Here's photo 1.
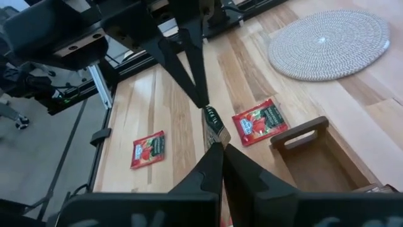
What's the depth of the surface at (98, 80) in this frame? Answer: ~575mm
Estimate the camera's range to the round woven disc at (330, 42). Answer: ~374mm
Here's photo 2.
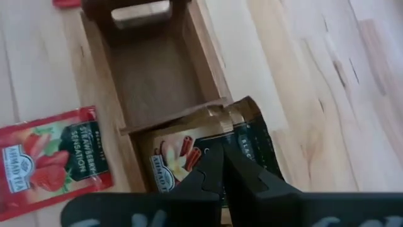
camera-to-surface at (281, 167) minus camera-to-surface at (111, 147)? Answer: ~26mm
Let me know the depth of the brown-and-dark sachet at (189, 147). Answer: ~120mm
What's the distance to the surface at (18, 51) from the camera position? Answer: ~162mm
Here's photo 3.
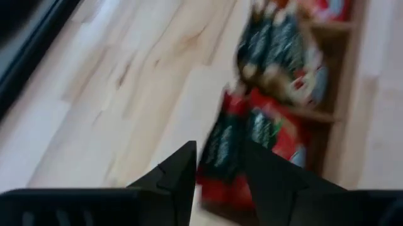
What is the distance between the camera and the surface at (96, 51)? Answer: ~273mm
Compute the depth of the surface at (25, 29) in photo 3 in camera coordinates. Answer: ~295mm
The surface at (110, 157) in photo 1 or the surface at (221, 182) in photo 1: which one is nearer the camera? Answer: The surface at (221, 182) in photo 1
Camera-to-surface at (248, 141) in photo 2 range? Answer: ~112mm
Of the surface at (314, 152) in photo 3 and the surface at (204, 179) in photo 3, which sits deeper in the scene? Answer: The surface at (314, 152) in photo 3
